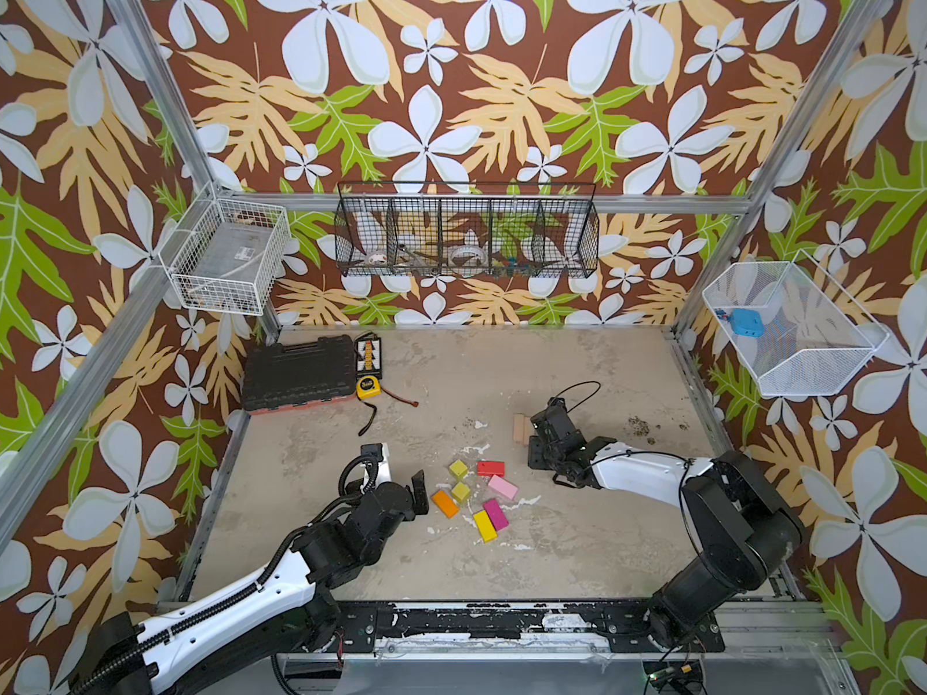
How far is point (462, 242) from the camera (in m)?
1.023
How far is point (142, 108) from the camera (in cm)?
74.9
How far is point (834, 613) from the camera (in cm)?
74.9
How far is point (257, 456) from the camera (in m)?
0.979
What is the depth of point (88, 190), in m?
0.630
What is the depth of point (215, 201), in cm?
90.9
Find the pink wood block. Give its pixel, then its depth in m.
(497, 483), 0.921 m
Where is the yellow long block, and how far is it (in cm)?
(485, 526), 86.7 cm
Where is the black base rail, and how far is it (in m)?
(561, 625), 0.767 m
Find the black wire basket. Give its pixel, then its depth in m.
(409, 230), 1.000 m
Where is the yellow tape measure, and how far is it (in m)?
(368, 386), 1.067 m
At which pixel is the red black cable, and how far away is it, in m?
(413, 402), 1.066 m
